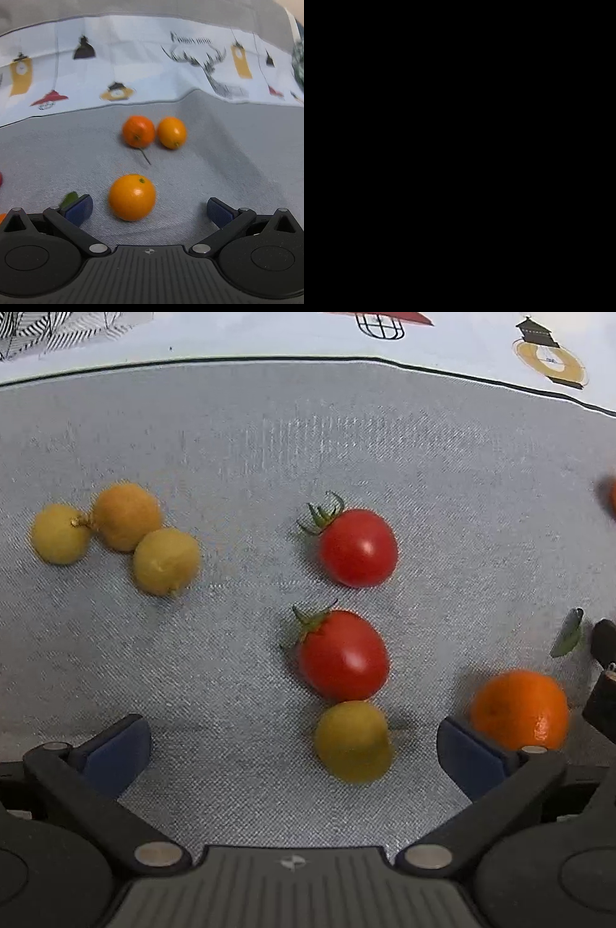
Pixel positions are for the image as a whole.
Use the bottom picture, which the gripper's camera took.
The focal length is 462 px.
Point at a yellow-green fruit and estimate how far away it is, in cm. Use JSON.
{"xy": [354, 741], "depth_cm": 14.8}
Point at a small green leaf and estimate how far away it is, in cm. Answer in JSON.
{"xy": [568, 631], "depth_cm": 19.3}
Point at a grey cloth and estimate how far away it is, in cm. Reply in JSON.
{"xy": [216, 443], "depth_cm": 21.2}
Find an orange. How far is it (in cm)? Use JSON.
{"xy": [518, 708], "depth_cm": 14.8}
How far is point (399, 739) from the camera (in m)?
0.167
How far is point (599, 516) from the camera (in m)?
0.224
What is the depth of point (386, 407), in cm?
23.2
